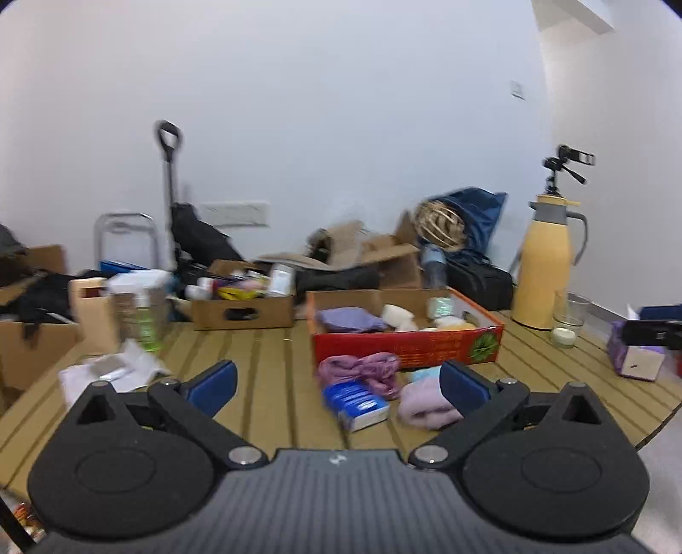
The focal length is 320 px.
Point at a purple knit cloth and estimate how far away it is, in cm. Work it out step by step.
Pixel: (377, 370)
Endpoints: (318, 374), (395, 376)
Size in the image = sqrt((395 - 318)^2 + (376 - 374)^2) = 77 px
Real size ≈ 10.8 cm
Distance = focal length * real size / size in the image = 320 * 10.8 / 77 = 44.9 cm
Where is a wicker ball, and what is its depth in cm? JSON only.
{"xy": [439, 223], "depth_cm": 111.0}
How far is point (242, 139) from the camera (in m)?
1.066
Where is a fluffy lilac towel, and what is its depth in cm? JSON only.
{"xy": [422, 406], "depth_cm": 34.6}
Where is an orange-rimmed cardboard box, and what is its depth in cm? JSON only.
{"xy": [420, 349], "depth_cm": 47.4}
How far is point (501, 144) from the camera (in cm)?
122.8
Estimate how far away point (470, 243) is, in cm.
110.1
